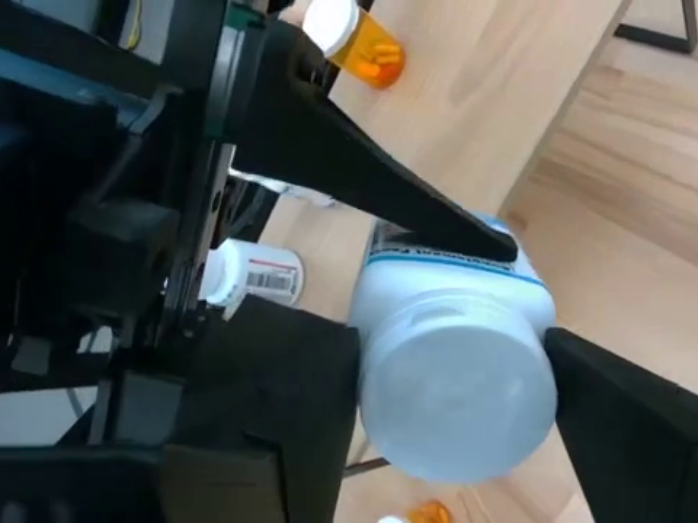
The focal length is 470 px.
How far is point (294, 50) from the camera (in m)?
0.10
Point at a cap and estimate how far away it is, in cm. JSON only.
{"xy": [330, 22], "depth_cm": 31.1}
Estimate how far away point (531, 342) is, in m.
0.09
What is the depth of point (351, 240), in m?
0.36
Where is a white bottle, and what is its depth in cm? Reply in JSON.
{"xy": [452, 311], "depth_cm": 8.8}
